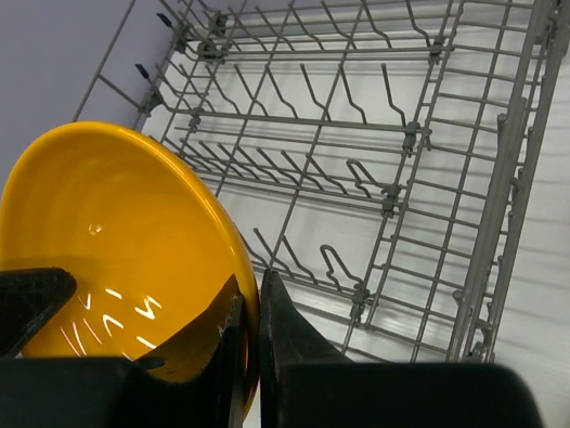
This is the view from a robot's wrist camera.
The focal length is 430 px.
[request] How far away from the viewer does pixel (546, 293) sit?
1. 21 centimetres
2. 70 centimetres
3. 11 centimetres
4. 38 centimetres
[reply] 4
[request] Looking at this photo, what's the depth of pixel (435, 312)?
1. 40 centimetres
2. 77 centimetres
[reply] 1
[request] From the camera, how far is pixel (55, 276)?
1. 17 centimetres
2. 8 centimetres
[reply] 1
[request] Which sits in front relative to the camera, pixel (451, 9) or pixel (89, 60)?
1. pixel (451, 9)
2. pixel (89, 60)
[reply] 1
